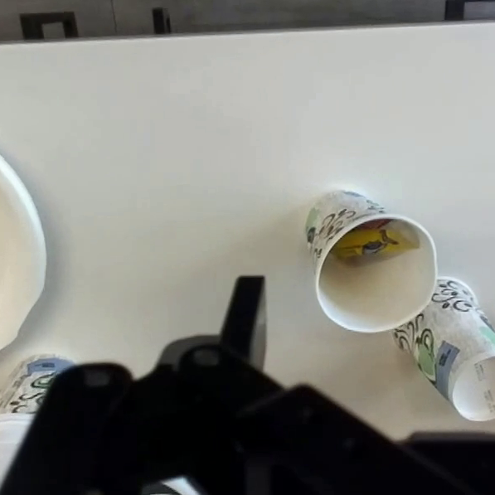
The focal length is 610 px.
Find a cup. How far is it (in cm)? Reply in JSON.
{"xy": [465, 361], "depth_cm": 46.1}
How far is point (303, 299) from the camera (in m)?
0.535
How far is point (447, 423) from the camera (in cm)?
61.0
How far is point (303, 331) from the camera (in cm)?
54.5
